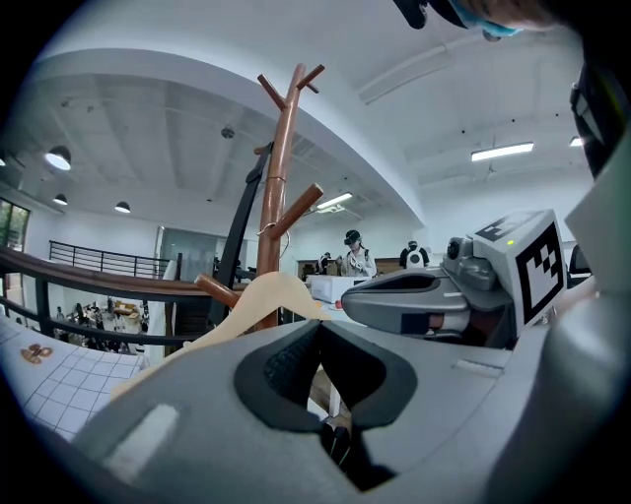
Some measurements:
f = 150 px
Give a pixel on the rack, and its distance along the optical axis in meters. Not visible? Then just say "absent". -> [276, 187], 0.21 metres
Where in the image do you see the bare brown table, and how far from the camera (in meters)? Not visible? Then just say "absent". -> absent
